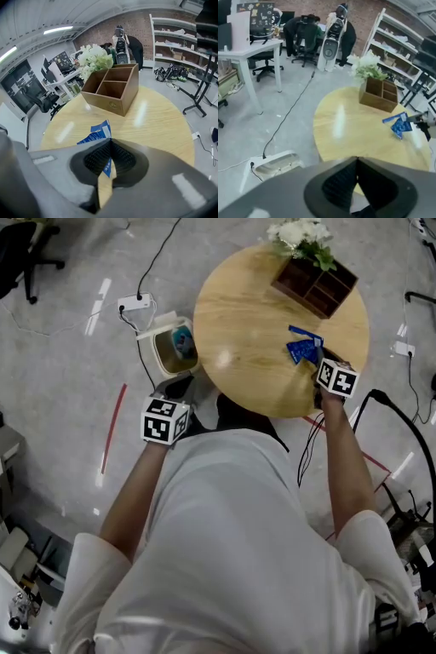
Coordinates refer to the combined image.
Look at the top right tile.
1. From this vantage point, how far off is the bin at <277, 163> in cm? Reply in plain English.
The camera sees the bin at <277, 163> at a depth of 36.5 cm.
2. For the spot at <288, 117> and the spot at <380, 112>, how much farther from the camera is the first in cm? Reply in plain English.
The spot at <288, 117> is more remote from the camera than the spot at <380, 112> by 78.4 cm.
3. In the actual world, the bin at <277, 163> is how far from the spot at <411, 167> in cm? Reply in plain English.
Measured point to point, the bin at <277, 163> and the spot at <411, 167> are 54.1 cm apart.
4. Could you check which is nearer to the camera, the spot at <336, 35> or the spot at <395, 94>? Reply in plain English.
In the comparison between the spot at <336, 35> and the spot at <395, 94>, the closer to the camera is the spot at <395, 94>.
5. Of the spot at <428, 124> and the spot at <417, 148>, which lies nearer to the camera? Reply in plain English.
Of the spot at <428, 124> and the spot at <417, 148>, nearest the camera position is the spot at <428, 124>.
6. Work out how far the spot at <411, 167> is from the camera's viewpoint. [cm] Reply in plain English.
The z-distance from the camera to the spot at <411, 167> is 21.7 cm.
